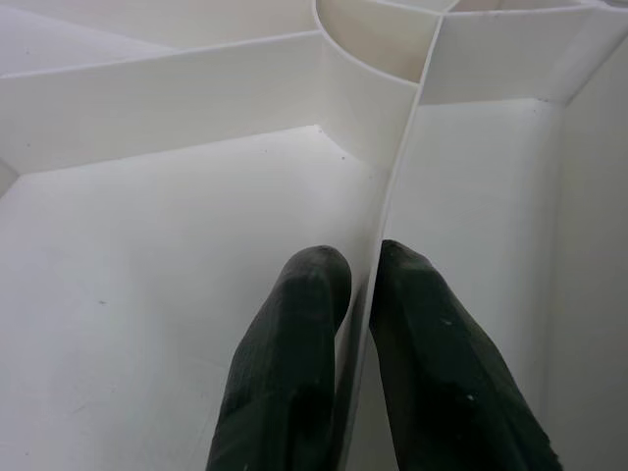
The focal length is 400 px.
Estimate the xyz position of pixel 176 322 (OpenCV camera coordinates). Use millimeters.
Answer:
(-41, 26, 114)

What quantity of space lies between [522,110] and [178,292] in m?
0.14

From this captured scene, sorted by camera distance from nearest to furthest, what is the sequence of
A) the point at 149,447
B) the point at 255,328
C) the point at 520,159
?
the point at 255,328, the point at 149,447, the point at 520,159

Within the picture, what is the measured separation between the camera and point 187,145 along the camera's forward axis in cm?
14.4

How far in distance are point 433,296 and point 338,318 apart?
0.062ft

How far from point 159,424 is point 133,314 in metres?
0.03

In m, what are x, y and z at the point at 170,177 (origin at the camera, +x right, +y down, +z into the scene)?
(-0.052, -0.020, 0.141)

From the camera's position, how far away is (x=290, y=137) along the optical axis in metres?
0.15

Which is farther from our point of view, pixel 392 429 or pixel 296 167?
pixel 296 167

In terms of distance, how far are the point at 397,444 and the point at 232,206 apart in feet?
0.30

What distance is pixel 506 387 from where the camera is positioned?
0.06m

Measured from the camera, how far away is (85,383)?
0.362 ft

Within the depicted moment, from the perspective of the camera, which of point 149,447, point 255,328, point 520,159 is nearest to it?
point 255,328

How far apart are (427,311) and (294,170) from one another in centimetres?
9.0

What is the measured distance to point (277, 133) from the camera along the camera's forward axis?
149mm

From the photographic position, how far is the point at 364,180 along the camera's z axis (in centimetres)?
13.8

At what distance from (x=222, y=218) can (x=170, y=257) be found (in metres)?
0.02

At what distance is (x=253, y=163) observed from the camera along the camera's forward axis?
145mm

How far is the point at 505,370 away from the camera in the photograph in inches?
2.52

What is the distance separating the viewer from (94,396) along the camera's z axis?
0.11 meters

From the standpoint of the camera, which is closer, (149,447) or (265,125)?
(149,447)

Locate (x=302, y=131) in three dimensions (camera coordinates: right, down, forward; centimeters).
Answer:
(-0.5, -3.8, 14.9)

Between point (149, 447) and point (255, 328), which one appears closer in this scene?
point (255, 328)
